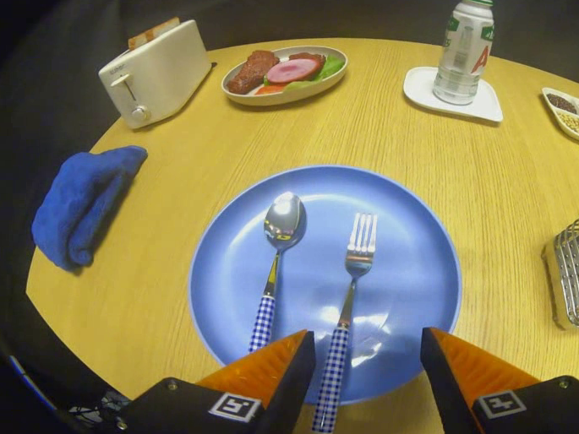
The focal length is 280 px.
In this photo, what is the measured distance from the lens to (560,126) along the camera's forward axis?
0.742 ft

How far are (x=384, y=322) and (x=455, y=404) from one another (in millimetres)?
109

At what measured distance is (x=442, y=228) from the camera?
0.579ft

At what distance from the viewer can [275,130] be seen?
33.1 cm

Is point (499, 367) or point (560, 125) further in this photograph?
point (560, 125)

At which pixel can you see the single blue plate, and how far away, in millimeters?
(415, 273), 185 millimeters

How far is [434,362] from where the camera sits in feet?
0.33

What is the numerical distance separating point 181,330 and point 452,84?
432mm

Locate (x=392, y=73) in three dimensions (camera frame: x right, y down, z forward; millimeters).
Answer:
(144, -265, 363)

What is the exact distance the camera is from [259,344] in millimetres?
167

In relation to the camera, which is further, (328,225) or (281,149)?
(281,149)

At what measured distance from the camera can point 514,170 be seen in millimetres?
215

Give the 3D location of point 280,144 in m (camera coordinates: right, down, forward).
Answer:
(-0.014, -0.095, 0.313)

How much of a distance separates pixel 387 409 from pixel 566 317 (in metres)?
0.16

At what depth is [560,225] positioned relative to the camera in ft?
0.55

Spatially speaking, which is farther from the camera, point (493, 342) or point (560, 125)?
point (560, 125)

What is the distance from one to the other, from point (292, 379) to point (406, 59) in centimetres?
53.4

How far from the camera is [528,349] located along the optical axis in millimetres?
127
